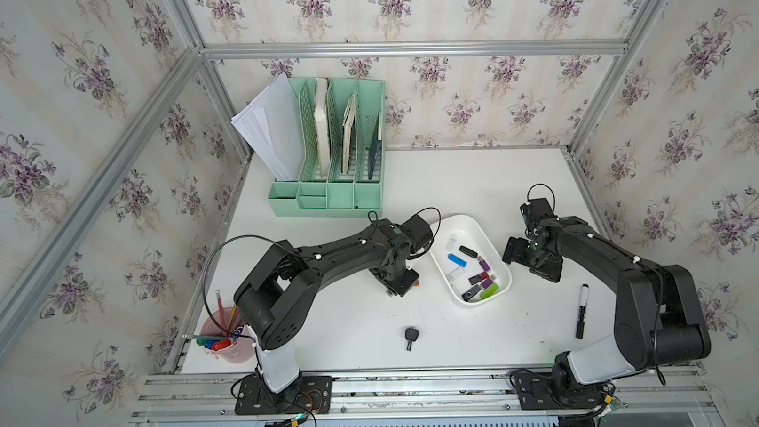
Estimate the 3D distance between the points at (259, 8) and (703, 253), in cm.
122.0
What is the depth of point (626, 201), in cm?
103.1
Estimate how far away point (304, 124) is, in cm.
105.2
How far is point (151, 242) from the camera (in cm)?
79.9
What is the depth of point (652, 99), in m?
0.93
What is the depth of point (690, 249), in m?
0.81
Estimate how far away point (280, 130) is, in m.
0.98
